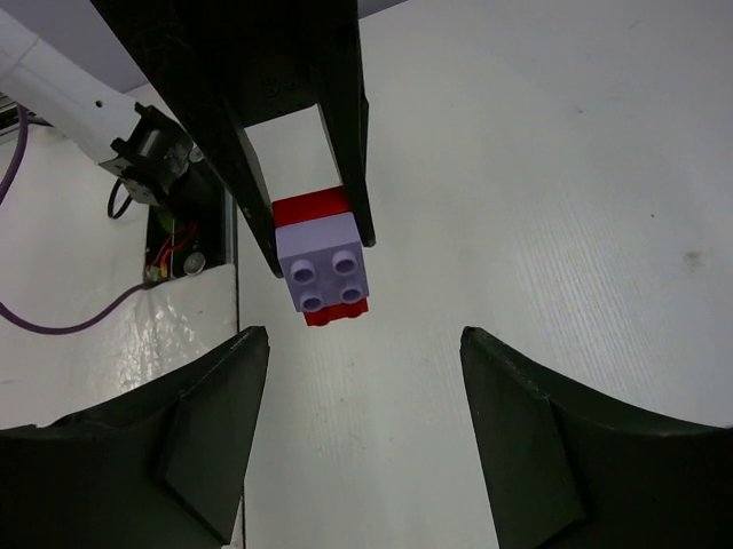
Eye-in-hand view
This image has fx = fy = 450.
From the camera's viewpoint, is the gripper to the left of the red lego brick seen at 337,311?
no

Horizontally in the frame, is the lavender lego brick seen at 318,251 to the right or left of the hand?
left

